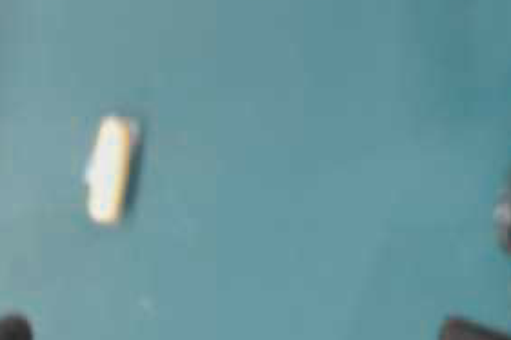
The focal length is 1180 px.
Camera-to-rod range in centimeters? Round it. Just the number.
31
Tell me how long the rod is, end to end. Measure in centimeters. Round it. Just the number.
3
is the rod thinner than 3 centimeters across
yes
